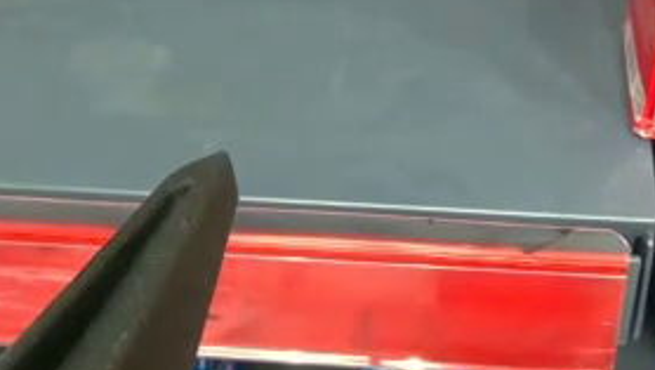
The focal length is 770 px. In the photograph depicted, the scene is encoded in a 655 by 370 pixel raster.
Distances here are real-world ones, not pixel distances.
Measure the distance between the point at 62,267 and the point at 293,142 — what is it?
0.074m

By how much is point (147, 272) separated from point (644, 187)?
6.24 inches

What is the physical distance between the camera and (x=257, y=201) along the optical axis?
229mm

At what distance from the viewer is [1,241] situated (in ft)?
0.786

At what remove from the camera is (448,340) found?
0.728 feet

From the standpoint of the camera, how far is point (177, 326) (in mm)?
103

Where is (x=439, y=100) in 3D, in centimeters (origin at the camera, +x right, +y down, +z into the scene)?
(3.6, -2.7, 24.6)

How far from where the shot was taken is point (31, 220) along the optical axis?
0.799 feet

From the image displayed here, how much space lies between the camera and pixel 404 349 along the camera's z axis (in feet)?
0.746

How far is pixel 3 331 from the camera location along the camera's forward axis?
0.838 feet

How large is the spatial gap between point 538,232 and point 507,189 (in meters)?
0.017

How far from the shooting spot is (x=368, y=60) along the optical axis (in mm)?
264

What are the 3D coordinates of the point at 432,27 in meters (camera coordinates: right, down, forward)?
(0.037, -0.056, 0.270)

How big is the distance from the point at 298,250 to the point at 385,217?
0.026m

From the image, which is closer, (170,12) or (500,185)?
(500,185)

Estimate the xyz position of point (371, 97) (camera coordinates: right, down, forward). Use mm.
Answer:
(15, -28, 251)

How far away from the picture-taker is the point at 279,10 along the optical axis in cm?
28.7

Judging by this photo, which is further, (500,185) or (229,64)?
(229,64)

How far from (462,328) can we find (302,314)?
0.047 m

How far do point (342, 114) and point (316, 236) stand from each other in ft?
0.149
